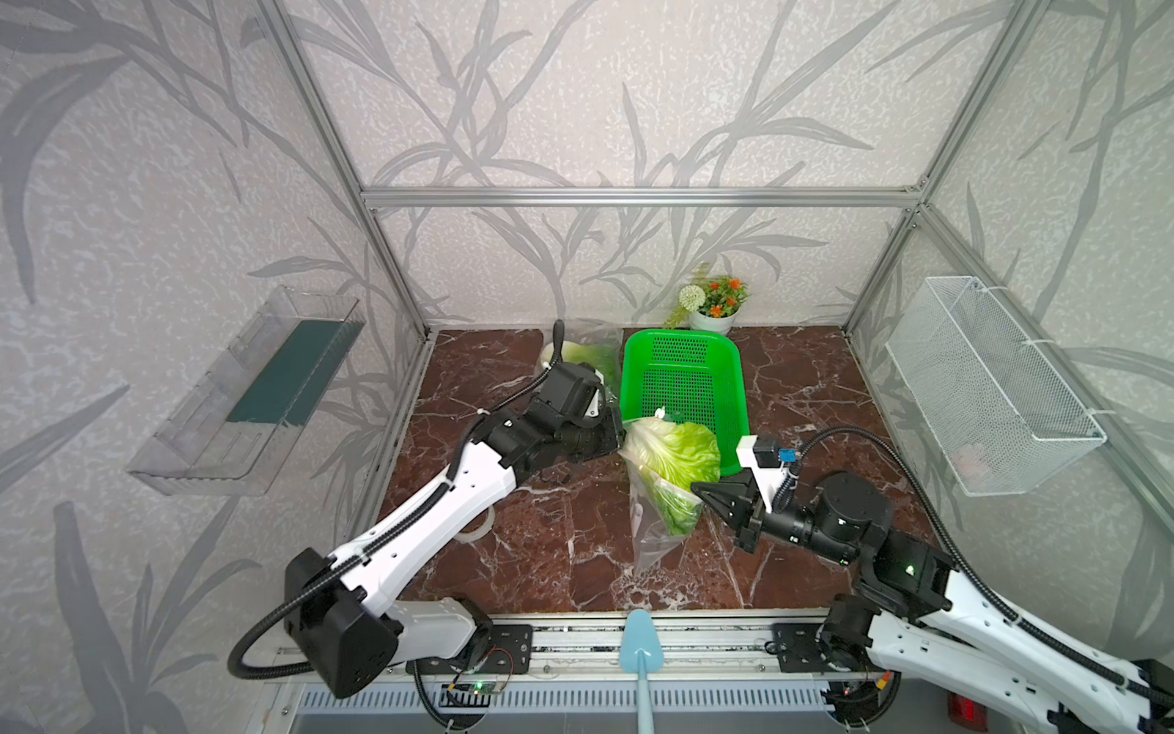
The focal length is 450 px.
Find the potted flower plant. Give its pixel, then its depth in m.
(712, 306), 1.101 m
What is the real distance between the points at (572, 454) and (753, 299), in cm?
78.5
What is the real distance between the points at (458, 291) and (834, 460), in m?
0.994
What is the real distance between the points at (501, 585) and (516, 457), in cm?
44.9
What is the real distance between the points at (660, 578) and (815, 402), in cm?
55.9
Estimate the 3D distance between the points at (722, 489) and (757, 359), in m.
0.645
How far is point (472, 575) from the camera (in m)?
0.830
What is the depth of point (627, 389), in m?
0.981
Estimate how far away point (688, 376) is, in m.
1.119
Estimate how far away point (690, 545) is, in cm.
86.5
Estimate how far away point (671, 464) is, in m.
0.629
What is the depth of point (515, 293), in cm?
118.6
